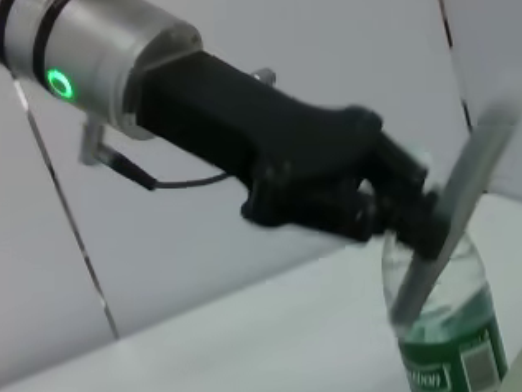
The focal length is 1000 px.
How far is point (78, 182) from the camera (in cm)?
89.3
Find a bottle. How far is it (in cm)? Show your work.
Pixel: (455, 358)
Endpoints: (403, 363), (499, 341)
Size in the image = √((499 − 403)² + (363 − 341)²) = 98 px
Actual size ≈ 5.7 cm
Depth = focal length × actual size / size in the image = 1000 × 5.7 / 98 = 58.2 cm
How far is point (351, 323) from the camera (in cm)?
82.6
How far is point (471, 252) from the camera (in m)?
0.566
